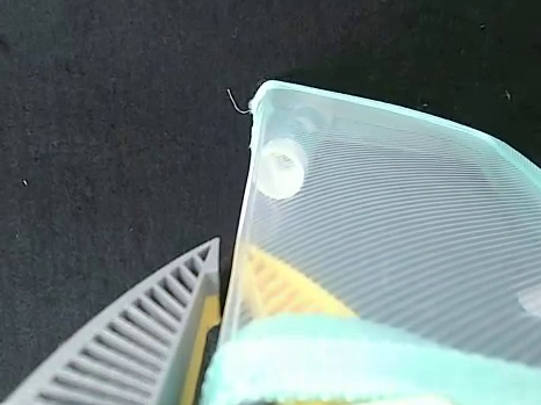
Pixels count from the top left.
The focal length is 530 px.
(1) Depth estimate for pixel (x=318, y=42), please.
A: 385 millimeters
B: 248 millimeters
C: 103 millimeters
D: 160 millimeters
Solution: B
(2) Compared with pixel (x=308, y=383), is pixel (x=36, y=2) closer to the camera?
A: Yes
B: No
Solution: B
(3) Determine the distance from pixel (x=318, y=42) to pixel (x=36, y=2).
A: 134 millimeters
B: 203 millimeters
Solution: A
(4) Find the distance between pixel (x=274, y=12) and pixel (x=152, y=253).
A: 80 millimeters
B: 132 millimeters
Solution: B
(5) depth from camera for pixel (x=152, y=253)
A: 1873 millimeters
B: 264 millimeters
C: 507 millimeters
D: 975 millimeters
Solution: B
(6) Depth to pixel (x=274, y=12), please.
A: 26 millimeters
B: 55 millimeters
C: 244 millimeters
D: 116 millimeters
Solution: C
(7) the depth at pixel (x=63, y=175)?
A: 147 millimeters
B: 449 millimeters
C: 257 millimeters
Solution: C
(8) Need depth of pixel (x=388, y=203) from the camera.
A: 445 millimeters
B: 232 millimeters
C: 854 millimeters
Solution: B
